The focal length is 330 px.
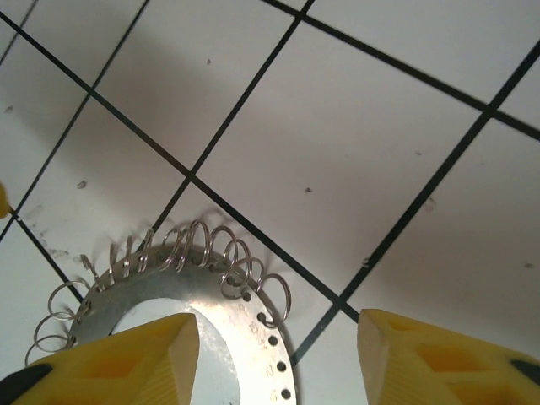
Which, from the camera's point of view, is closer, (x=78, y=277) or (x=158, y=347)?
(x=158, y=347)

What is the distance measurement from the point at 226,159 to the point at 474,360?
137 mm

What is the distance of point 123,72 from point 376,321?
20.6cm

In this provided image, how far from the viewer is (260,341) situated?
15.3 centimetres

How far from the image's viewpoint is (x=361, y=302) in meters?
0.142

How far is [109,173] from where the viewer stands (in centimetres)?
20.0

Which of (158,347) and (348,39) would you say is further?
(348,39)

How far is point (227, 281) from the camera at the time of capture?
16.4 cm

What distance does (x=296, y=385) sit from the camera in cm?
14.7

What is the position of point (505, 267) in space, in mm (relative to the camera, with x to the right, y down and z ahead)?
(89, 23, 125)

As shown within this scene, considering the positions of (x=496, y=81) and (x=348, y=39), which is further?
(x=348, y=39)

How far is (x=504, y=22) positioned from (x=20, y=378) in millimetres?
193

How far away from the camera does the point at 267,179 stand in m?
0.164

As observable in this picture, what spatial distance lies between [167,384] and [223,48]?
0.551ft

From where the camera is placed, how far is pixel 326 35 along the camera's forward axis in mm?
162

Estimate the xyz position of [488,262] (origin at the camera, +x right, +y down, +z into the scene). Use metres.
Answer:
(0.084, 0.022, 0.127)

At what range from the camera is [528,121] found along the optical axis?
0.128 meters
